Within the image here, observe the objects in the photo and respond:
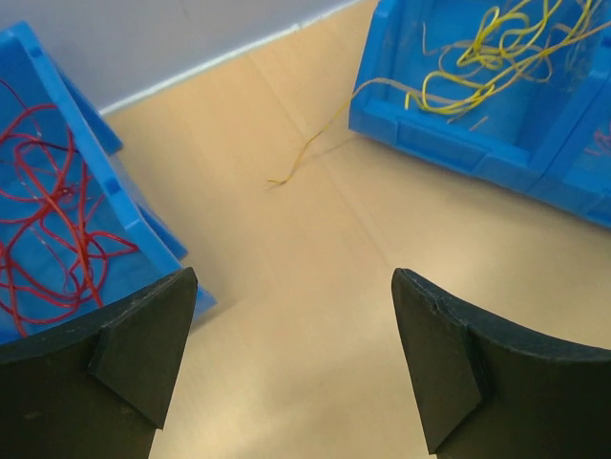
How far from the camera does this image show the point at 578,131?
0.794 feet

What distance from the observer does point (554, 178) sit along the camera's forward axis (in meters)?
0.26

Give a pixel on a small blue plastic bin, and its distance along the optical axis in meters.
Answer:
(154, 234), 0.216 meters

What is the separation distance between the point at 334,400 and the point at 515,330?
21.1 centimetres

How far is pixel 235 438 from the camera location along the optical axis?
26.3 cm

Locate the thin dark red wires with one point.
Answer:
(57, 220)

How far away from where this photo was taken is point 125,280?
0.31 metres

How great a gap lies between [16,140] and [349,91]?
0.995ft

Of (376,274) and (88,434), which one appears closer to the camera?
(88,434)

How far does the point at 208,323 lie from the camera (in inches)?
11.60

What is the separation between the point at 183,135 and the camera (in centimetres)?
36.4

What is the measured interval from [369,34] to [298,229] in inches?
6.17

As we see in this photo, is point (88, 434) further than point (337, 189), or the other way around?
point (337, 189)

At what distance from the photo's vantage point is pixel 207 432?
266 millimetres

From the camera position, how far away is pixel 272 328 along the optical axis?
0.952 ft

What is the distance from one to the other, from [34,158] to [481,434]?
39.8 cm

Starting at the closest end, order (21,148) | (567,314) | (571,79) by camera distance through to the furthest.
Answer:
(571,79) < (567,314) < (21,148)

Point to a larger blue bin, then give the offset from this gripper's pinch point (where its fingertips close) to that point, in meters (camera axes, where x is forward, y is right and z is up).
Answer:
(449,154), offset (0.147, 0.118, 0.080)

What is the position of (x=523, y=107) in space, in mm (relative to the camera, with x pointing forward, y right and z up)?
(344, 200, 118)

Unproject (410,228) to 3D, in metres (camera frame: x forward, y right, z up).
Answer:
(0.314, 0.085, 0.006)
